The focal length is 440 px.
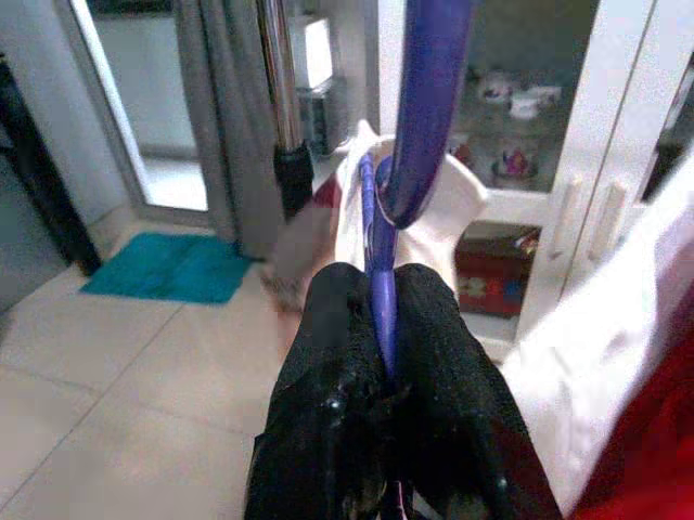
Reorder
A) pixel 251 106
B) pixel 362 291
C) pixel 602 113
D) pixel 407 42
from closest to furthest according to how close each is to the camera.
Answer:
pixel 407 42, pixel 362 291, pixel 602 113, pixel 251 106

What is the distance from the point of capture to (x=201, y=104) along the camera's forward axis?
113.9cm

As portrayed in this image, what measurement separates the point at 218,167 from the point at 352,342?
1230mm

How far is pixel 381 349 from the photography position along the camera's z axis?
7.0 centimetres

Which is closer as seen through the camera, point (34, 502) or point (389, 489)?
point (389, 489)

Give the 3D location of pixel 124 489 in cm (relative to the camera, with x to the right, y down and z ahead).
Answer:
(-43.8, 45.9, 85.1)

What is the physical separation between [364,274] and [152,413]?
105.2cm

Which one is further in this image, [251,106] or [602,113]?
[251,106]

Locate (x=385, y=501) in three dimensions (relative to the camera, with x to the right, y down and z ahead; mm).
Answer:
(6, 37, 66)

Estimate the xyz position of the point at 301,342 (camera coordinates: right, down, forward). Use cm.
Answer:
(-0.7, 1.4, 6.7)

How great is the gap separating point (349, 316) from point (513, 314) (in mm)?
1037

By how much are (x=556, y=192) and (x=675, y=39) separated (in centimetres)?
25.9

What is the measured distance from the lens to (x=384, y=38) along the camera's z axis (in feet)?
2.263

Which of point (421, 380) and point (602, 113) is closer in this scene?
point (421, 380)

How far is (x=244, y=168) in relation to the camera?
46.88 inches

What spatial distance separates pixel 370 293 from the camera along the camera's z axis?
80 millimetres

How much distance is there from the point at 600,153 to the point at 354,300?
762mm

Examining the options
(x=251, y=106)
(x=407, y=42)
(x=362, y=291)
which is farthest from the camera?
(x=251, y=106)

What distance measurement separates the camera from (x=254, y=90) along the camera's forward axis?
109.0 centimetres

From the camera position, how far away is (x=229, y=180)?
1243 millimetres

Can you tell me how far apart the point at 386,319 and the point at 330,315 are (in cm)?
1.0

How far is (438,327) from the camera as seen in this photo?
69 millimetres

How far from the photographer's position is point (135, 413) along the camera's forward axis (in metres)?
0.975
